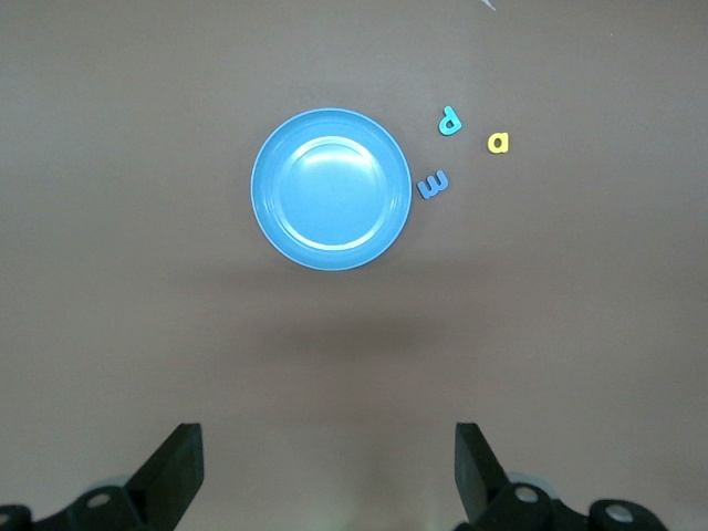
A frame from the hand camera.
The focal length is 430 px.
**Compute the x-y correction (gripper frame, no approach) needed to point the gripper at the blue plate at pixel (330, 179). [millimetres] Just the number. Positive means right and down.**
(-25, -143)

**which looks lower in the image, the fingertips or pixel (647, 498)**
pixel (647, 498)

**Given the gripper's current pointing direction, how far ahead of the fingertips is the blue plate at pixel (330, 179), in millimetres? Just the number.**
394

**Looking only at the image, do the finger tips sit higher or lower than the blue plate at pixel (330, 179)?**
lower

